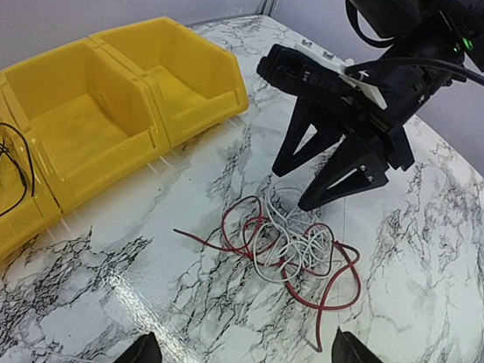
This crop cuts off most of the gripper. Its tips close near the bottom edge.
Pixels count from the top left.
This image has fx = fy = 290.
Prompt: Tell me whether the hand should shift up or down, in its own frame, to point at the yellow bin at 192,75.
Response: Up.

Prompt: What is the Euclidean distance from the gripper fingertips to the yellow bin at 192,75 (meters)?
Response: 0.358 m.

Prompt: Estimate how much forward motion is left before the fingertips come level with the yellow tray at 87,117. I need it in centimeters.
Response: 25.9 cm.

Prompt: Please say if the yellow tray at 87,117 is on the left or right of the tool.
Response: Left.

